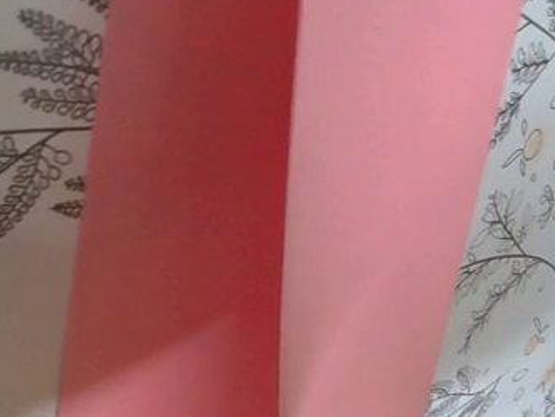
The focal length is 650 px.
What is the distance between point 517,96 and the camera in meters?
0.164

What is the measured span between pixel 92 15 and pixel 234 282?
51mm

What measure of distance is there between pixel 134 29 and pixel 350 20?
0.041 m

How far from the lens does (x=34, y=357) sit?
0.092 meters

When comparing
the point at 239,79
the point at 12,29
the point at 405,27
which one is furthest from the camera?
the point at 405,27

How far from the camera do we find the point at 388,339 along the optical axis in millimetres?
155

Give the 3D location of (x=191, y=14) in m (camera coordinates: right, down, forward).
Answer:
(-0.012, -0.027, 0.090)

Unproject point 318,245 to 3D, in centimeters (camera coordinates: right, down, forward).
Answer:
(0.8, 0.7, 12.3)

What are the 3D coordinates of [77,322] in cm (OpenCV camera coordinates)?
(-3.0, 1.7, 9.5)

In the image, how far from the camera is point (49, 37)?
0.079 meters

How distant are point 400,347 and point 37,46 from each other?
0.115 m

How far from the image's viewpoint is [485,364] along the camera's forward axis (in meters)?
0.211

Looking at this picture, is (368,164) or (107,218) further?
(368,164)

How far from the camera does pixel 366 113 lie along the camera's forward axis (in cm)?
12.1

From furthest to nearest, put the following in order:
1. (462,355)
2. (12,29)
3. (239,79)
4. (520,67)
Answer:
(462,355) > (520,67) > (239,79) > (12,29)

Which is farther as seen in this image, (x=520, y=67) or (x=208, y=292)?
(x=520, y=67)

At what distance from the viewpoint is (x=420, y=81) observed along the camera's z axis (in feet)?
0.428

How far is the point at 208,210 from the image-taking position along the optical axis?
0.104 metres

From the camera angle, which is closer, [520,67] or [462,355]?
[520,67]

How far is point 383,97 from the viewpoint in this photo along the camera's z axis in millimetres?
123

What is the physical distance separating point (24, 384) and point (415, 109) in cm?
8.8

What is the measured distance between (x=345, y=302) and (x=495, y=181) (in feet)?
0.201
